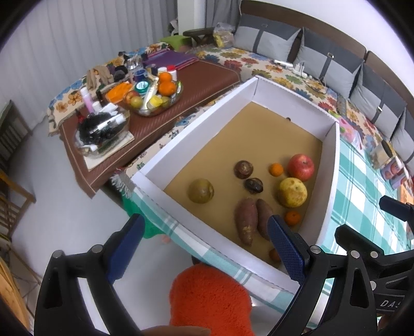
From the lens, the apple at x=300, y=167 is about 313 millimeters away.
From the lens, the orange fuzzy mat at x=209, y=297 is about 195 millimeters away.
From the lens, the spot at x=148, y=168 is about 247 millimeters away.
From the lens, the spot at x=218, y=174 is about 354 millimeters away.
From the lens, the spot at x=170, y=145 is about 272 millimeters away.
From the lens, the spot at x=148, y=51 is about 869 millimeters away.
